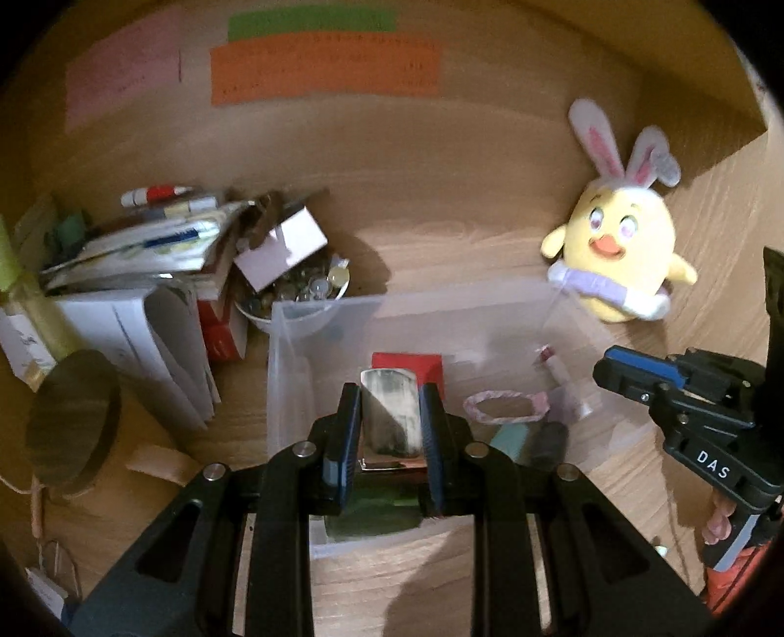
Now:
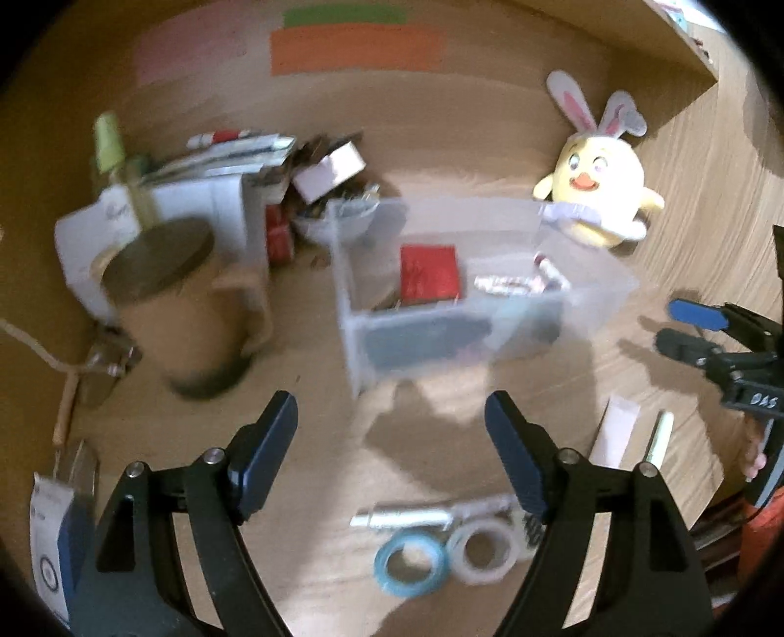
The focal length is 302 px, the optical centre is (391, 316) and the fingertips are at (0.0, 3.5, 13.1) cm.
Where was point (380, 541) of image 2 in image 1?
out of view
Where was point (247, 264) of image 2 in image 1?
[178, 393]
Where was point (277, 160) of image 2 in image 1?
[192, 261]
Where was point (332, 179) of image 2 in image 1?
[285, 259]
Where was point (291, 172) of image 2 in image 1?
[233, 249]
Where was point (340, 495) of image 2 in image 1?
out of view
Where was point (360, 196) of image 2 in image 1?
[325, 275]
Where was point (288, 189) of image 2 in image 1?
[230, 273]
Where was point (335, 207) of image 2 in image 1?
[283, 308]
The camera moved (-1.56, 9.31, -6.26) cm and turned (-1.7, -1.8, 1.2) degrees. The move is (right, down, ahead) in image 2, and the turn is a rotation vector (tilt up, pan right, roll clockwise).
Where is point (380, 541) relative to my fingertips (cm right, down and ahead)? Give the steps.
Match in image 1: out of view, so can't triangulate
Depth by eye ≈ 13.8 cm
Right of the camera ≈ -0.6 cm
Down from the camera ≈ 12.9 cm
From the fingertips = (right, down, depth) - fingertips = (-0.6, 12.9, 13.8) - (0.0, 3.5, 13.1) = (-0.6, 9.4, 0.7) cm
Is that point where the fingertips would close? no
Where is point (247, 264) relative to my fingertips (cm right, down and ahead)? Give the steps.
Match in image 1: (178, 393)
Lens distortion: too large to triangulate
Depth by eye ≈ 23.0 cm
Right of the camera ≈ -12.1 cm
Down from the camera ≈ -4.3 cm
From the fingertips = (right, down, depth) - fingertips = (-12.1, -4.3, 23.0) - (0.0, 3.5, 13.1) = (-12.1, -7.8, 9.9) cm
Is that point where the fingertips would close? no
